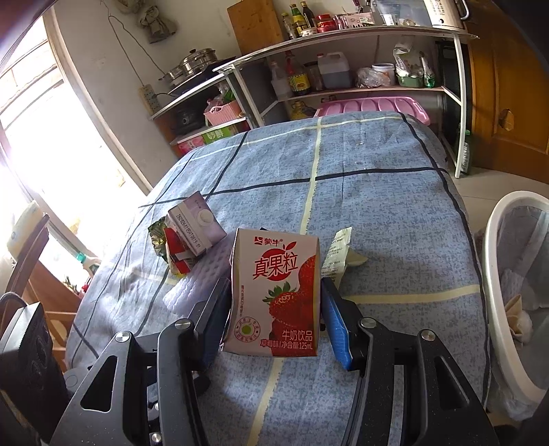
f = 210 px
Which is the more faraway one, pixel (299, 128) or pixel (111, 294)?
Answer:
Pixel (299, 128).
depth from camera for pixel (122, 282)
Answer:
26.9 centimeters.
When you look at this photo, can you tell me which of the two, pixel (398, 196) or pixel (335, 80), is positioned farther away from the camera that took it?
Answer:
Pixel (335, 80).
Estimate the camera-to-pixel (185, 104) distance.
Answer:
113.8 centimeters.
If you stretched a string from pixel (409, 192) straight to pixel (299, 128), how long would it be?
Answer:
26.2 centimeters.
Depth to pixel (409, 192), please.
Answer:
18.3 centimeters.
